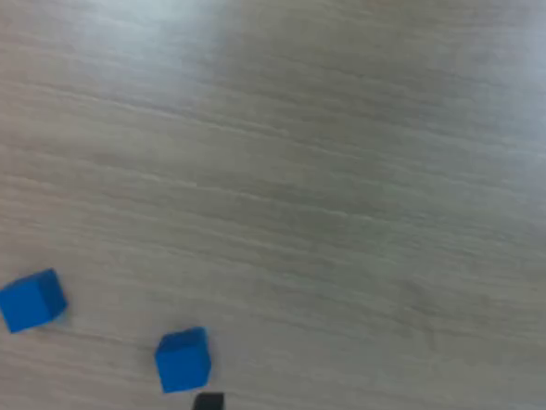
camera range to pixel (307, 288) = 34.1 cm
pixel (39, 125) range from camera = 32.5 cm
estimated depth of pixel (483, 153) = 32.6 cm
est. distance pixel (74, 12) to pixel (293, 313) = 21.2 cm
